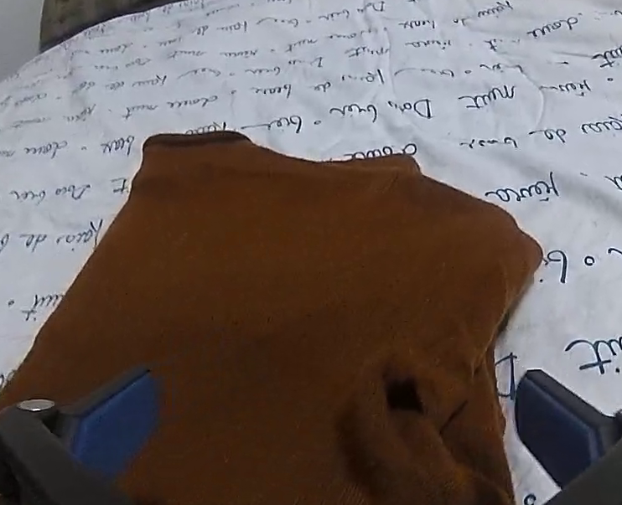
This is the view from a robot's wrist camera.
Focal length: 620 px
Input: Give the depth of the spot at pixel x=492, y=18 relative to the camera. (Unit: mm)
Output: about 573 mm
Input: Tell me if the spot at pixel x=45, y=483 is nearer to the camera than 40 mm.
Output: no
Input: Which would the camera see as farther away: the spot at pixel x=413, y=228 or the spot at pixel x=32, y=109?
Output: the spot at pixel x=32, y=109
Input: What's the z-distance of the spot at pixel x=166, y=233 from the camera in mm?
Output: about 345 mm
